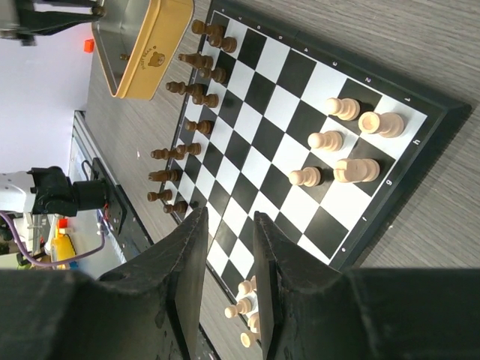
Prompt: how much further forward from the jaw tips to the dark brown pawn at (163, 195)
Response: About 7.4 in

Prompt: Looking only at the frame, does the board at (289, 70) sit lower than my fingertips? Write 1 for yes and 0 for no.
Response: 0

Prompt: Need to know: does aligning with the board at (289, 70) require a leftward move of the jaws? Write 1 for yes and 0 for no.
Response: 0

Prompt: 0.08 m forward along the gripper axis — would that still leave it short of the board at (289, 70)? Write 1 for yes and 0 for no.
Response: 1

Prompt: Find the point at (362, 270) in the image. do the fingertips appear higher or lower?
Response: Higher

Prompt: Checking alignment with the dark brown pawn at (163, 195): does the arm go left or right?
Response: Left

